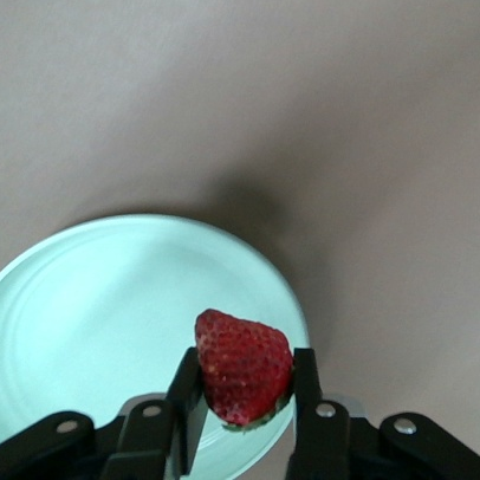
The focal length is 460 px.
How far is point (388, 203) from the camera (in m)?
0.297
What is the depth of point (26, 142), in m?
0.248
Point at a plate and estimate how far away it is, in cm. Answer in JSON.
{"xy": [80, 326], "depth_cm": 27.6}
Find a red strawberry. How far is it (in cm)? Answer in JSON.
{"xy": [244, 355], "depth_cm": 14.1}
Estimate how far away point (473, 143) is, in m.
0.296
